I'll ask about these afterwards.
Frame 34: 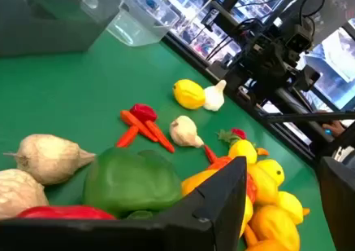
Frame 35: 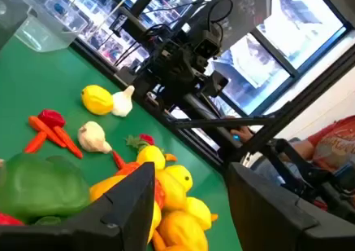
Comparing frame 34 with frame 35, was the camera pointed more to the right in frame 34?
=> no
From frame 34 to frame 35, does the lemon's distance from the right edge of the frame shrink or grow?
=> grow
